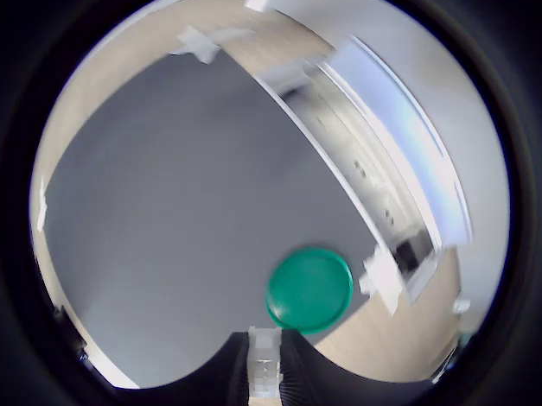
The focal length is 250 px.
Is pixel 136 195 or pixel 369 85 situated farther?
pixel 369 85

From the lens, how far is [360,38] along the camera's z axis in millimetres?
186

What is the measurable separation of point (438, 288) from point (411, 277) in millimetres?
88

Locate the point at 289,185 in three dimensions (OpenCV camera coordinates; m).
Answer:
(0.016, -0.016, 0.221)

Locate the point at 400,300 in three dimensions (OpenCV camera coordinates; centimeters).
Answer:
(15.9, 11.8, 23.1)

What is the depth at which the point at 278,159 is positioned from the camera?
0.22m

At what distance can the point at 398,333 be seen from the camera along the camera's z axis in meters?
0.23

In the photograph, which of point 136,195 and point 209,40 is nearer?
point 136,195

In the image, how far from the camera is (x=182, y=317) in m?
0.19

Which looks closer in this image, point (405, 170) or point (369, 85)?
point (369, 85)

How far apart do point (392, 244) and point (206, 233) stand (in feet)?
0.65

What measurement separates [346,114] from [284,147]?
0.10 meters

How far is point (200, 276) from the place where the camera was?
0.20 metres

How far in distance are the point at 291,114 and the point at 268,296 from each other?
176 millimetres

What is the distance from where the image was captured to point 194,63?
22.0 cm

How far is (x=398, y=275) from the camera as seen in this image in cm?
23.2

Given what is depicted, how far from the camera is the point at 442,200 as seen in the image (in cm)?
22.2
